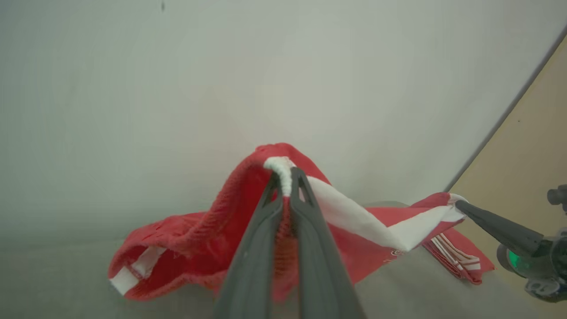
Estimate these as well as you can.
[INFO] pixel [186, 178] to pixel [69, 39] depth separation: 6.7 inches
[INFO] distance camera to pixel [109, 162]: 12.5 inches
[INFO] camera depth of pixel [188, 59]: 11.9 inches
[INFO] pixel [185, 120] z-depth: 13.5 inches
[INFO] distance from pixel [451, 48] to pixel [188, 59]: 26.0 inches
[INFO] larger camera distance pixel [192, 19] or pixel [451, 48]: pixel [451, 48]
